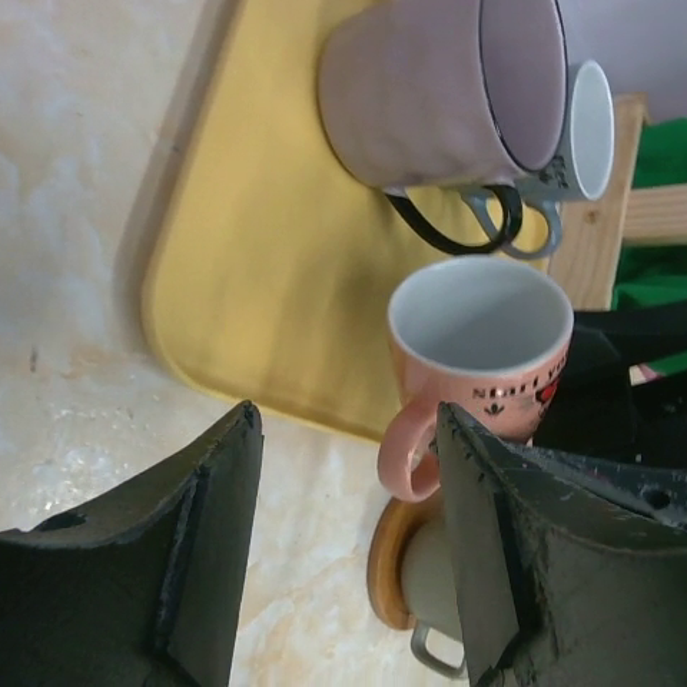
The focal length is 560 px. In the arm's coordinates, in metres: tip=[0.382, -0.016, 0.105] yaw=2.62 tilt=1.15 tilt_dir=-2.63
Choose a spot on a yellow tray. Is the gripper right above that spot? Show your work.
Yellow tray: pixel (279, 258)
Where the gripper would land: (170, 400)
Gap right in the image ≈ 0.050 m
Gap up in the image ≈ 0.060 m
Image right, in the arm's axes = (cos(yaw), sin(yaw)) = (cos(2.62), sin(2.62)) = (-0.867, 0.498)
Image up, in the arm's axes = (-sin(yaw), cos(yaw)) = (-0.498, -0.867)
Move = gap right × image right + gap up × image up = 0.050 × (-0.867, 0.498) + 0.060 × (-0.498, -0.867) = (-0.073, -0.027) m
Target = tip + move = (0.382, -0.016) + (-0.073, -0.027) = (0.309, -0.043) m
Length of the move = √((-0.073)² + (-0.027)²) = 0.078 m
Lined up (within 0.02 m)? 0.078 ≥ 0.02, so no
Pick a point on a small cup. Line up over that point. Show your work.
Small cup: pixel (576, 175)
Where the gripper would land: (170, 400)
Gap right in the image ≈ 0.165 m
Gap up in the image ≈ 0.106 m
Image right, in the arm's axes = (cos(yaw), sin(yaw)) = (cos(2.62), sin(2.62)) = (-0.867, 0.498)
Image up, in the arm's axes = (-sin(yaw), cos(yaw)) = (-0.498, -0.867)
Move = gap right × image right + gap up × image up = 0.165 × (-0.867, 0.498) + 0.106 × (-0.498, -0.867) = (-0.196, -0.010) m
Target = tip + move = (0.382, -0.016) + (-0.196, -0.010) = (0.186, -0.026) m
Length of the move = √((-0.196)² + (-0.010)²) = 0.196 m
Already lined up (within 0.02 m)? 0.196 ≥ 0.02, so no
